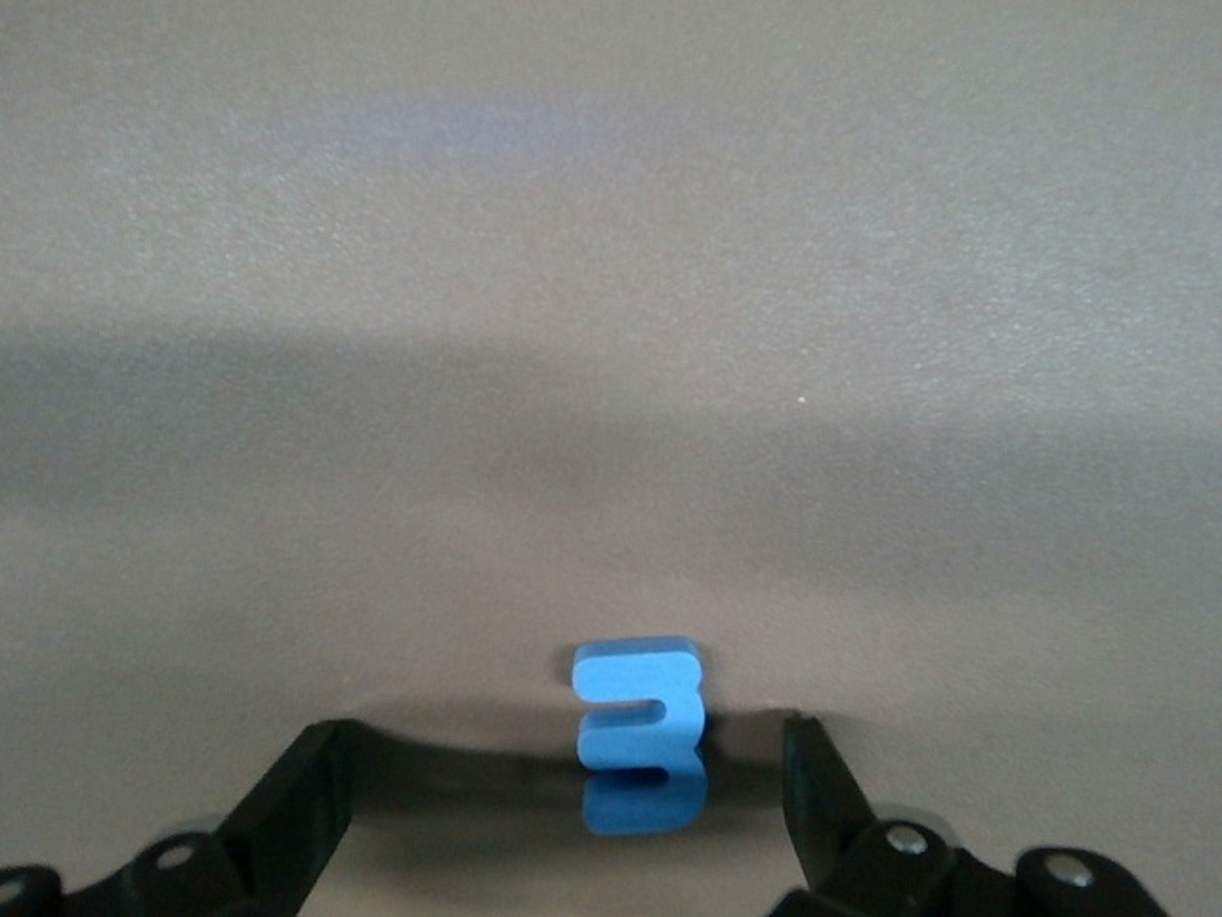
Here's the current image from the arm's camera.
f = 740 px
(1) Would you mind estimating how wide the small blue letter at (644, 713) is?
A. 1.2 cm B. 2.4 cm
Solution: B
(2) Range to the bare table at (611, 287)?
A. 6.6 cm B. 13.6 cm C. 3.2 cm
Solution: B
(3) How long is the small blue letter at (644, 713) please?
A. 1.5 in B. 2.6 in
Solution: A
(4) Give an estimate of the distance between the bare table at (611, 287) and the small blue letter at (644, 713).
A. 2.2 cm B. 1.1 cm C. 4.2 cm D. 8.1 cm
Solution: D
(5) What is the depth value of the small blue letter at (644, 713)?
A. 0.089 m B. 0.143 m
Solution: B
